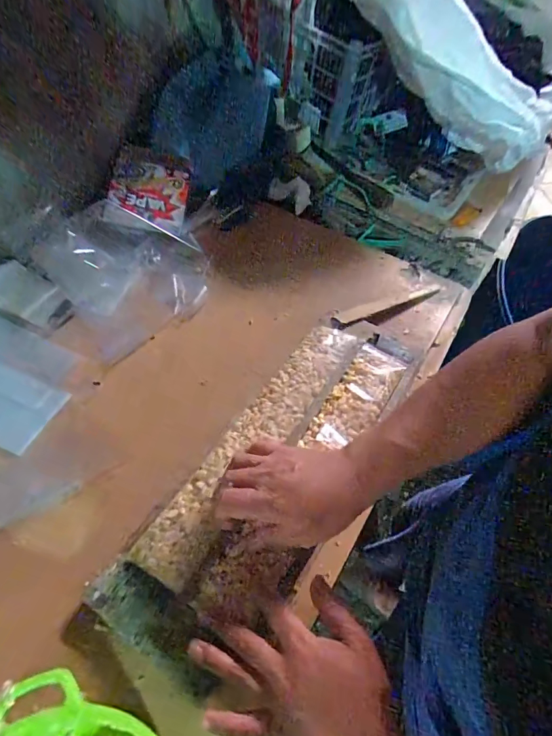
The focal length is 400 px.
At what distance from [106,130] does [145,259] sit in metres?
0.225

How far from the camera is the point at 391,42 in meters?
0.655

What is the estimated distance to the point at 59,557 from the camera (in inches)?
17.42

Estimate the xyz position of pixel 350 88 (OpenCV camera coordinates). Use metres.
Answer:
(0.147, -0.550, 0.786)

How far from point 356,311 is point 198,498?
39.1 centimetres

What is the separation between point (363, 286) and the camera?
69.4cm

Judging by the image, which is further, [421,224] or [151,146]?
[421,224]

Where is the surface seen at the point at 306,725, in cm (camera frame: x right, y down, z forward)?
(2.3, 27.4, 30.6)

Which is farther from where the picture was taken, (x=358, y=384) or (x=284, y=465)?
(x=358, y=384)

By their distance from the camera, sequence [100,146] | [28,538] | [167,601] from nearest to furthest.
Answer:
[167,601] < [28,538] < [100,146]

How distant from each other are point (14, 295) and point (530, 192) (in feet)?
3.561

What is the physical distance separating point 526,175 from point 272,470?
896 mm

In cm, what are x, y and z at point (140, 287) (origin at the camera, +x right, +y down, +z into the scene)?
(-22.9, -13.6, 67.5)

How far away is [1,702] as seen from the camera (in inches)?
11.77

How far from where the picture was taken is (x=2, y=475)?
489 mm

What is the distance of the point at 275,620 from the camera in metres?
0.358

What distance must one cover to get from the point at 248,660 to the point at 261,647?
1.5 centimetres

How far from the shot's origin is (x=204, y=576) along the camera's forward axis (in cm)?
38.4

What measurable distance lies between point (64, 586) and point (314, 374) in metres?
0.368

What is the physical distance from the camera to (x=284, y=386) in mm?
504

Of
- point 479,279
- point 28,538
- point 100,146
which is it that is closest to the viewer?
point 28,538

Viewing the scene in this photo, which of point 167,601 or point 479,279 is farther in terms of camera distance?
point 479,279

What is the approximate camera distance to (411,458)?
0.368 meters
